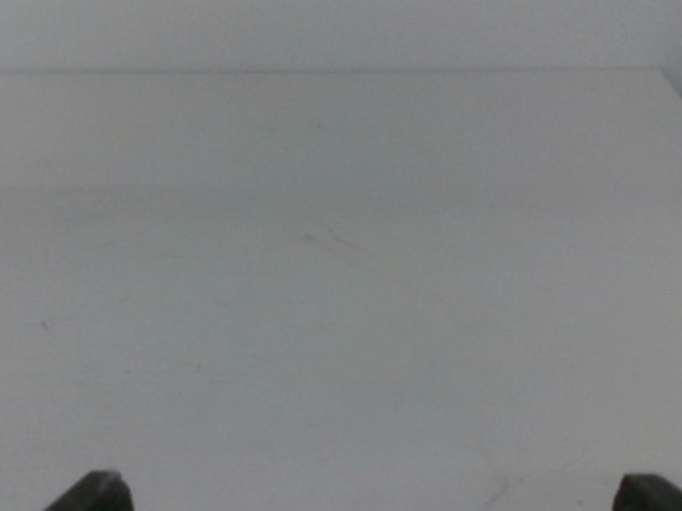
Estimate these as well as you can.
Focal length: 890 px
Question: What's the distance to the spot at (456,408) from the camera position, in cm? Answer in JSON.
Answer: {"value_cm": 33.1}

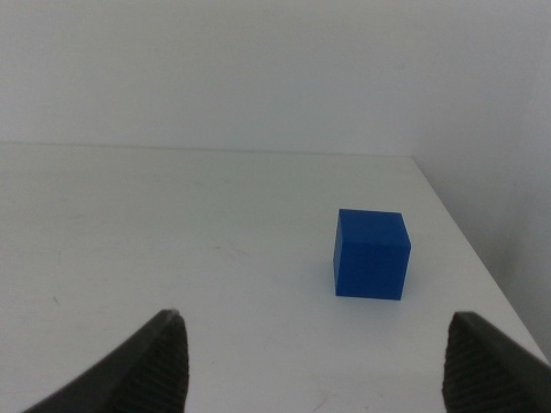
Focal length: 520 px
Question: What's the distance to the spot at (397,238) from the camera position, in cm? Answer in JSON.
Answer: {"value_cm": 37.5}

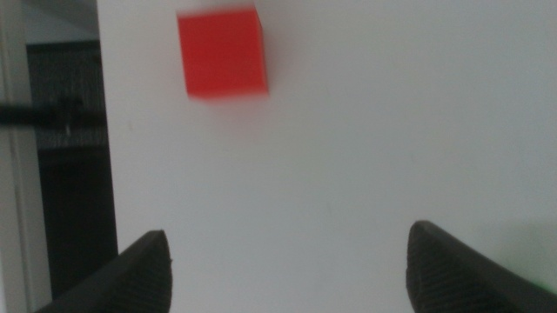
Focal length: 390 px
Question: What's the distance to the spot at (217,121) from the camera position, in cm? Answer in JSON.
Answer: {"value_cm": 30.2}

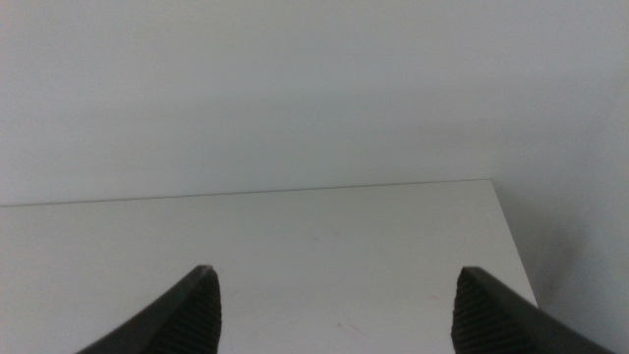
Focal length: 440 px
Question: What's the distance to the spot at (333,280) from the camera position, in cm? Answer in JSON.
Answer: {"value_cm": 55.8}

